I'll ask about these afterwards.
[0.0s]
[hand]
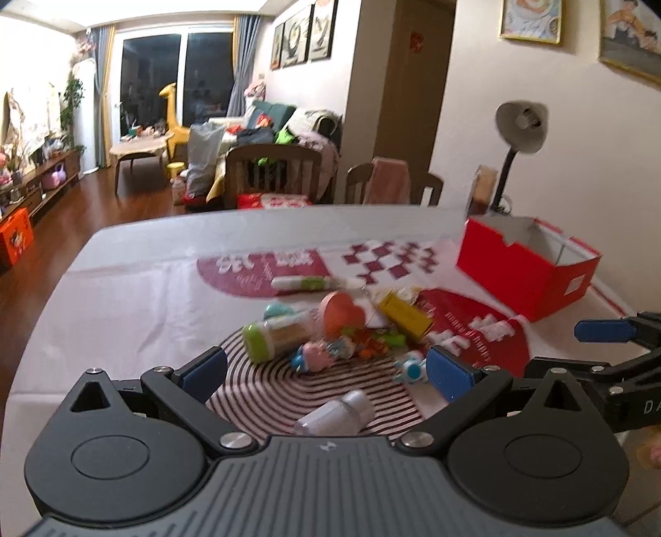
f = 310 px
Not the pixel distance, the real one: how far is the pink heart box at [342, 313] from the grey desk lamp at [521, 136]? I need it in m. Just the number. 0.652
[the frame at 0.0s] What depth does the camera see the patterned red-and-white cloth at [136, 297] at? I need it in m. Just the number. 0.392
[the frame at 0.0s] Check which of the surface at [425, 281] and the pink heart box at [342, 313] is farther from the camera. surface at [425, 281]
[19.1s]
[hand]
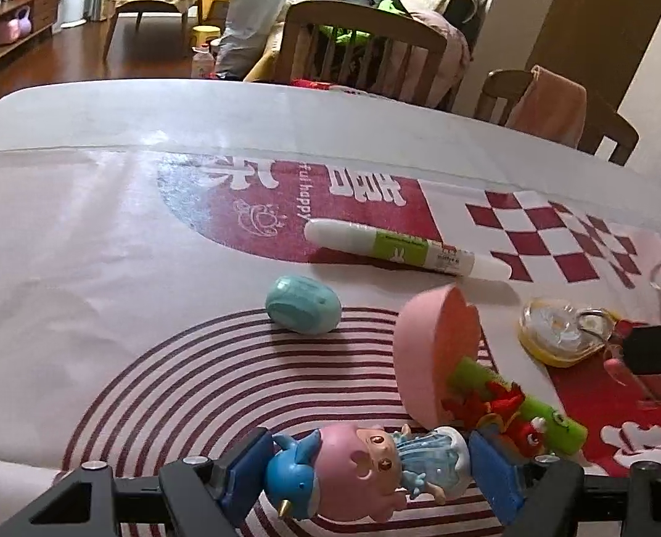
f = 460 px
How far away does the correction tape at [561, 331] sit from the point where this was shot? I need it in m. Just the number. 0.259
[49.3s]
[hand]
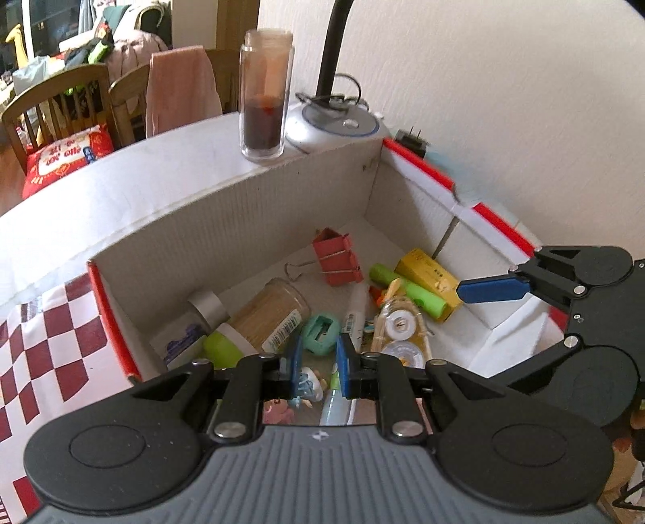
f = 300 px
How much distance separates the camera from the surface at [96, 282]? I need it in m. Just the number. 0.141
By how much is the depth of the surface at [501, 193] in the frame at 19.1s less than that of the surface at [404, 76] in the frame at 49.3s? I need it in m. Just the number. 0.075
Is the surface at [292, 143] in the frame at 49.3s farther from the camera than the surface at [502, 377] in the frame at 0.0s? yes
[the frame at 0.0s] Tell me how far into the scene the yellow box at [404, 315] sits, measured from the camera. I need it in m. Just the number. 0.380
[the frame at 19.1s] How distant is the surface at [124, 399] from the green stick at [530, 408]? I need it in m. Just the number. 0.188
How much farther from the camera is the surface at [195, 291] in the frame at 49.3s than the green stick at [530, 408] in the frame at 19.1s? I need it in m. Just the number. 0.031
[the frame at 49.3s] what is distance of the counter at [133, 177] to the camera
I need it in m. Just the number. 0.338
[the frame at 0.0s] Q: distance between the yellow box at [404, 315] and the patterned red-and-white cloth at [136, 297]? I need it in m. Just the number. 0.375
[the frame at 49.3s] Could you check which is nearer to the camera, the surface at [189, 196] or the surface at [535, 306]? surface at [535, 306]
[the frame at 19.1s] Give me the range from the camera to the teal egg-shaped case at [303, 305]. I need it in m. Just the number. 0.228
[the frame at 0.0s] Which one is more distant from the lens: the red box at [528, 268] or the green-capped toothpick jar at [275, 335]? red box
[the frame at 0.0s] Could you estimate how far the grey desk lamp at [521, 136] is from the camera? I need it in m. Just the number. 0.598
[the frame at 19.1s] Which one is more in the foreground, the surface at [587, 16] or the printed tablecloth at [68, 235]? printed tablecloth at [68, 235]
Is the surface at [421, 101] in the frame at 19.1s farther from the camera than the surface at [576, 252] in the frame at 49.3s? yes
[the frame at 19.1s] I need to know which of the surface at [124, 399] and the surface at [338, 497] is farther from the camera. surface at [124, 399]
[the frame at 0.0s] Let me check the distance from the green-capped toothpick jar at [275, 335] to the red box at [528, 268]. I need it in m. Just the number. 0.396
